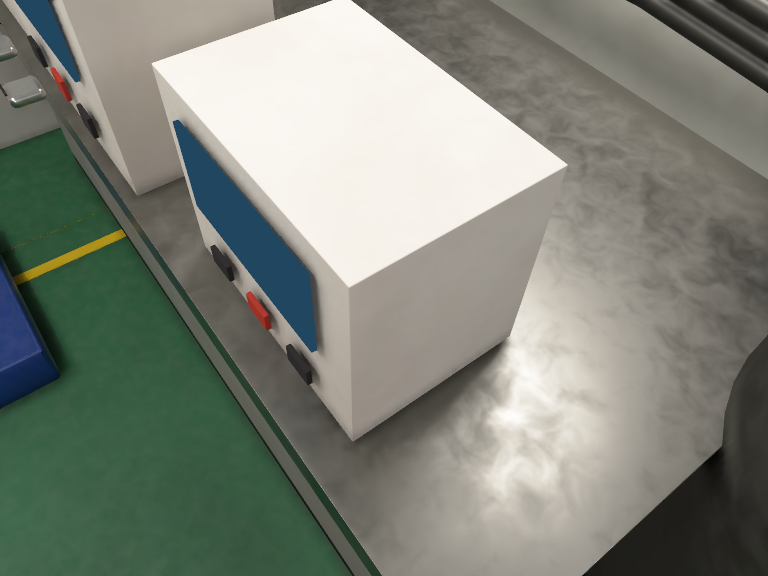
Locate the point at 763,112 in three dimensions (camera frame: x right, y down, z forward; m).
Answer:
(1.451, -0.671, 2.434)

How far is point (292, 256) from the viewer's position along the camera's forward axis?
2.516ft

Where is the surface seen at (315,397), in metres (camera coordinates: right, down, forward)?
(-0.112, 0.180, 1.044)

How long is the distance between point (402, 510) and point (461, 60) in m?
1.165

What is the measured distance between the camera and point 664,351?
3.666 feet

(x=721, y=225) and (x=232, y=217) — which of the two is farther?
(x=721, y=225)

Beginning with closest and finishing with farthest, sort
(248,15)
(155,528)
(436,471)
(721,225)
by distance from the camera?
1. (436,471)
2. (248,15)
3. (721,225)
4. (155,528)

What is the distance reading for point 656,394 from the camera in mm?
1065

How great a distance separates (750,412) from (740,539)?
18.3cm

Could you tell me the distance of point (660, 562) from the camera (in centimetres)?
117.5

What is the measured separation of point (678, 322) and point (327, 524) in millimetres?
1128

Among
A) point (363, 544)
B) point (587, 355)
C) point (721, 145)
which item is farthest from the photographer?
point (721, 145)

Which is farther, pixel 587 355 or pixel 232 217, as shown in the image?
pixel 587 355

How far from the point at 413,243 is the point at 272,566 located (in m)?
1.515

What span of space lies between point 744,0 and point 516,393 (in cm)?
90.0

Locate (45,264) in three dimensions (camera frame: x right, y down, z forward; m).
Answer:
(-1.362, -0.095, 2.561)

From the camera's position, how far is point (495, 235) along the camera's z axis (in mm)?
816

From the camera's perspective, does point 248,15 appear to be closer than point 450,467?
No

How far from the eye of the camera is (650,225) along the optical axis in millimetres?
1302

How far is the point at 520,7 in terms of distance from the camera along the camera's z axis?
3175 millimetres

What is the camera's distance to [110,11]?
1033 mm

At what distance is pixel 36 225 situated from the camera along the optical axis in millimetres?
2693

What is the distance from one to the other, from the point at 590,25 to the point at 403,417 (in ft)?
8.198
